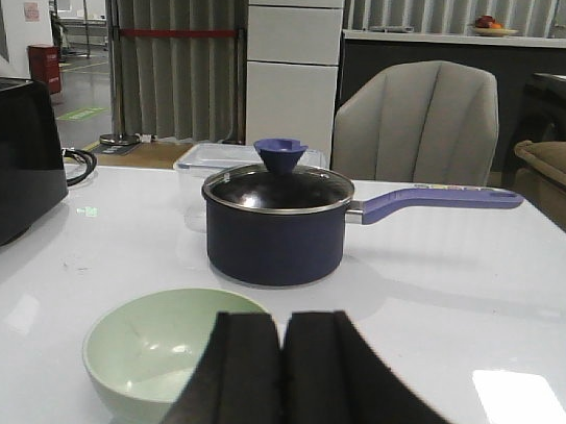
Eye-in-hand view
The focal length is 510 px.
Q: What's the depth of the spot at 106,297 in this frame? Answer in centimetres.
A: 51.6 centimetres
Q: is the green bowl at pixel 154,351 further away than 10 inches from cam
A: Yep
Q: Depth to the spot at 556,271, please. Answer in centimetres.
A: 62.3 centimetres
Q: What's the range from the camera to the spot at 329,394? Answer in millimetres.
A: 89 millimetres
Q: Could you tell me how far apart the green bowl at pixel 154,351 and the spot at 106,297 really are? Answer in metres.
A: 0.112 metres
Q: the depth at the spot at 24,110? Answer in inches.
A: 24.5 inches
